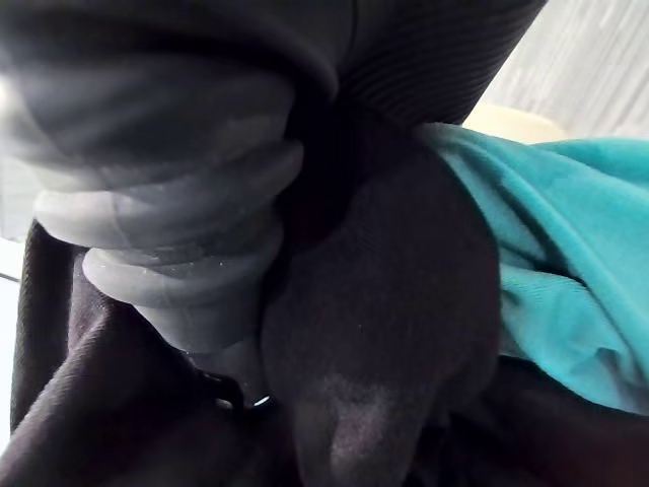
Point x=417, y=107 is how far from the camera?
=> 3.1 inches
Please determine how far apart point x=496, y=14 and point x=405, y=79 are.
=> 0.8 inches
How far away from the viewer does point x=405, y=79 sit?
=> 2.8 inches
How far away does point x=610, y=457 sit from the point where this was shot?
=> 2.7 inches
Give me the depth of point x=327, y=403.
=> 2.5 inches
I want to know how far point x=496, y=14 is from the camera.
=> 2.5 inches
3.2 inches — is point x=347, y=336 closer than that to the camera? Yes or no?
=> Yes
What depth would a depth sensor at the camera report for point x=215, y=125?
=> 1.8 inches
